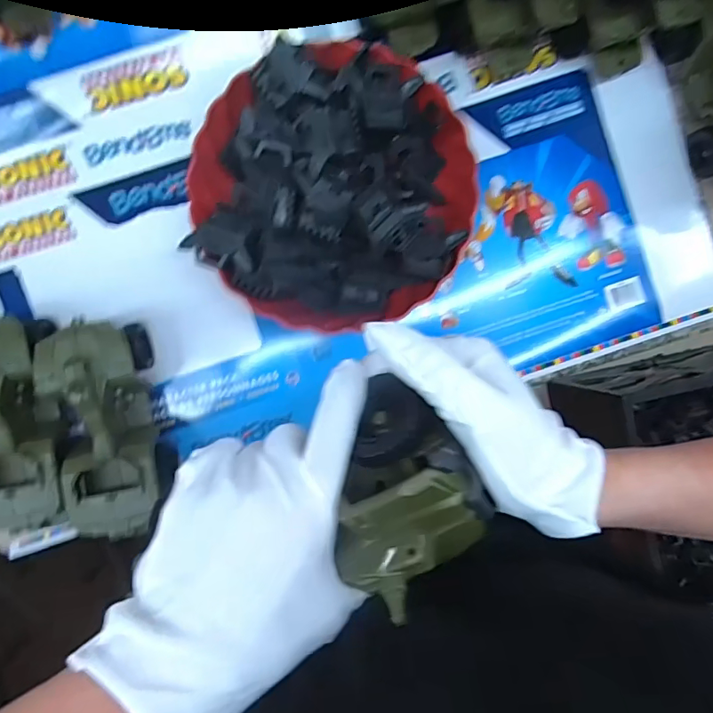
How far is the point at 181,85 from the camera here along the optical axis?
1.554 feet

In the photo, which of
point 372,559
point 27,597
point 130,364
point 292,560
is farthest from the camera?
point 27,597

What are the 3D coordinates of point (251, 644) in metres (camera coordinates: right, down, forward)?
(-0.040, 0.110, 0.193)

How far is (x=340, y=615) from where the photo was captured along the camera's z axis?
0.23 m

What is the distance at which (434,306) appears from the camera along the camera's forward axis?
1.616 feet

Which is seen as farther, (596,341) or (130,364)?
(596,341)

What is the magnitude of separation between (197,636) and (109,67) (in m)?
0.50

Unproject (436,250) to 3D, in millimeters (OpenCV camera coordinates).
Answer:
(70, -94, 447)

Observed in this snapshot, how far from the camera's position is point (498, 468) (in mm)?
212

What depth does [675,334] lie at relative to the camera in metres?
0.50

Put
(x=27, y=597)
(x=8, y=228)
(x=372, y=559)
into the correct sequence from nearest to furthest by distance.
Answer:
(x=372, y=559) < (x=8, y=228) < (x=27, y=597)

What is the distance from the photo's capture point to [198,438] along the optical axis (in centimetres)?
50.0

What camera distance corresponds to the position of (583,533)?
0.23 meters

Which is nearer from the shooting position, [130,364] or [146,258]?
[130,364]

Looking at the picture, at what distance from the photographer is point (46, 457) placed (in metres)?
0.42

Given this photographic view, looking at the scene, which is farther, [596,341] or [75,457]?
[596,341]

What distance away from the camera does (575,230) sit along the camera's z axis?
489 mm

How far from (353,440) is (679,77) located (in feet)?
1.62

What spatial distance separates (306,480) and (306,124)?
321mm

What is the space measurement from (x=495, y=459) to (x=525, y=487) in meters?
0.02

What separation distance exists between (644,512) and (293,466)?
156 mm

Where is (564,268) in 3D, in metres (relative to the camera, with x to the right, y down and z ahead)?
(0.202, -0.086, 0.492)

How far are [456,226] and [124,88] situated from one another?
13.09 inches
